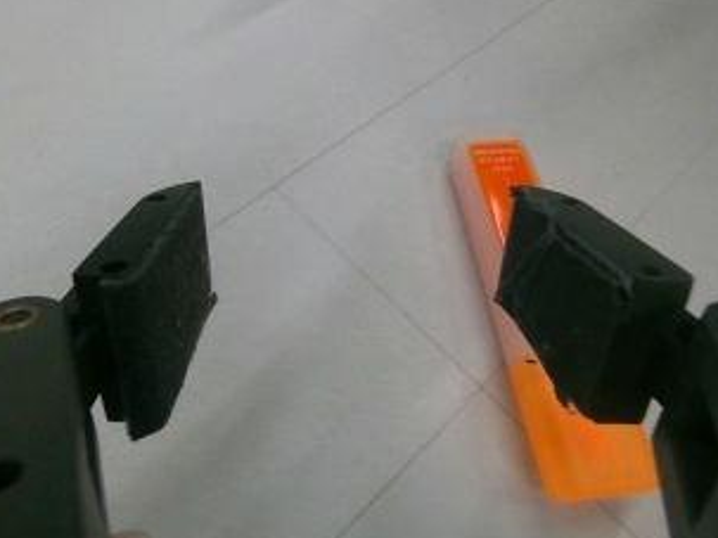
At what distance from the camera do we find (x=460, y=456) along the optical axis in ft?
0.460

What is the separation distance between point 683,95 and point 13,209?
10.11 inches

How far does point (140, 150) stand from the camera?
175mm

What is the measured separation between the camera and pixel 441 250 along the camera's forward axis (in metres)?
0.171

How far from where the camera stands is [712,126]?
0.212 m

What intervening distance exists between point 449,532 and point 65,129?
7.02 inches

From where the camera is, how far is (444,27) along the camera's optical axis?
0.732 feet

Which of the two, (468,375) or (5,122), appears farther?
(5,122)

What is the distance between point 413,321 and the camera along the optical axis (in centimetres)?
15.7

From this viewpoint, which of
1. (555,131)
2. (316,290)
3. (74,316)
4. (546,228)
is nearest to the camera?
(74,316)

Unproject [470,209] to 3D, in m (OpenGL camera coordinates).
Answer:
(0.036, 0.019, -0.170)

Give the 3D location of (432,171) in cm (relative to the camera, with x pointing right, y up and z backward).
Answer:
(2.6, 3.5, -18.5)

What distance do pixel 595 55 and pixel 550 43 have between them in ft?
0.064

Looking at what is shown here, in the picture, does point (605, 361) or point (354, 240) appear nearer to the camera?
point (605, 361)

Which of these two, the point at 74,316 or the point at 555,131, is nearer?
the point at 74,316

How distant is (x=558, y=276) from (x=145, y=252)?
70 mm

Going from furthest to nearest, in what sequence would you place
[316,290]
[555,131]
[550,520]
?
[555,131] > [316,290] > [550,520]

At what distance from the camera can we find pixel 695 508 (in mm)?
67

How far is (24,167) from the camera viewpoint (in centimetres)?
16.7

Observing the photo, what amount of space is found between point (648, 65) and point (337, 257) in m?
0.165

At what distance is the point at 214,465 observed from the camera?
0.430 feet

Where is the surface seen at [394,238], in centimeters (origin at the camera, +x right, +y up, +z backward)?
(1.1, 1.0, -17.1)
